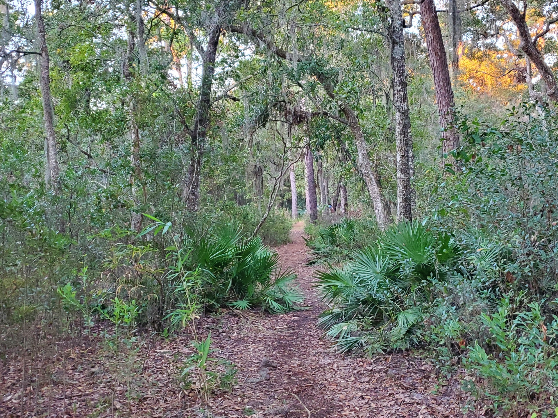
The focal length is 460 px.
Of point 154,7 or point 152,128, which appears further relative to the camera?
point 154,7

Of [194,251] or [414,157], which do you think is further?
[414,157]

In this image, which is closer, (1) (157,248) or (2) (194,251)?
(1) (157,248)

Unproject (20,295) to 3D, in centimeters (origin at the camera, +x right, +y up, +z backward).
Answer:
(-193, -66, -376)

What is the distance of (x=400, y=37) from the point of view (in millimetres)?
7695

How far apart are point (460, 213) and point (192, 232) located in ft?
12.8

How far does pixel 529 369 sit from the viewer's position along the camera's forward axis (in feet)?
9.19

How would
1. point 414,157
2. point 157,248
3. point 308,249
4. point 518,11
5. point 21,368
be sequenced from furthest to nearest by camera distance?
point 308,249, point 414,157, point 518,11, point 157,248, point 21,368

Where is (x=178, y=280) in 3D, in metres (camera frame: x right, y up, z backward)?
(-1.26, -0.92, -6.11)

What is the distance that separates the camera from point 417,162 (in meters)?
12.6

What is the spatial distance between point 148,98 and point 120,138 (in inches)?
47.7

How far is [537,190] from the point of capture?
11.2 feet

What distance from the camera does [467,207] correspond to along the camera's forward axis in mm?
4205

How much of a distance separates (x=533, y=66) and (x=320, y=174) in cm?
1400

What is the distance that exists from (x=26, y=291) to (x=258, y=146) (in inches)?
366

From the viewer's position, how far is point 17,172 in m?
6.75

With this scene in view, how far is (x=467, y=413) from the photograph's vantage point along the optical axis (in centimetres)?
338

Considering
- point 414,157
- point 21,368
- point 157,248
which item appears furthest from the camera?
point 414,157

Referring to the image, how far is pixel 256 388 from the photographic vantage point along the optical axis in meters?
4.54

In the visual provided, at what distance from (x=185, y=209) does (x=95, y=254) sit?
5.26 ft

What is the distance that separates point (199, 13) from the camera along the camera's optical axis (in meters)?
8.87

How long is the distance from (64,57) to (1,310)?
866cm

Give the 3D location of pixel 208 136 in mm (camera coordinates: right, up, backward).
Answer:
(-1348, 1430, -9304)
